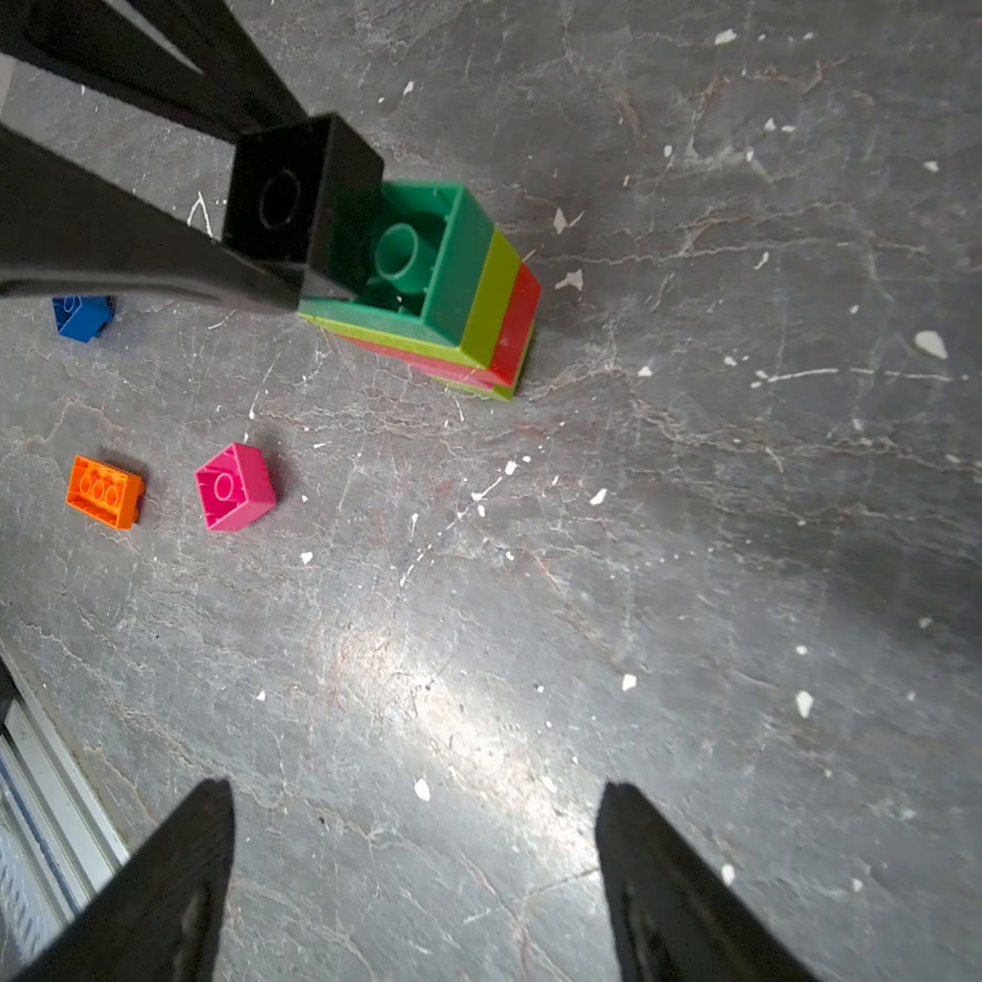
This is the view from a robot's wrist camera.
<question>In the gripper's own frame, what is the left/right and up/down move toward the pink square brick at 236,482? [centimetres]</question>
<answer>left 9.7 cm, then down 3.1 cm</answer>
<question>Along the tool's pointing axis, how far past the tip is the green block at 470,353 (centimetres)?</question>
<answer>10.2 cm</answer>
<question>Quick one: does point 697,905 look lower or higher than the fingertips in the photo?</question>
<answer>lower</answer>
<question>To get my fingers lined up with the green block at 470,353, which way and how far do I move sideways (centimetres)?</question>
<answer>right 1.2 cm</answer>
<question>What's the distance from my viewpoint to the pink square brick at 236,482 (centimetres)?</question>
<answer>27.6 cm</answer>
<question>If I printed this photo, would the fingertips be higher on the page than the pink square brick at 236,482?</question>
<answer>no</answer>
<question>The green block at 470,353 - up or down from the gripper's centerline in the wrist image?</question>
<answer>up</answer>
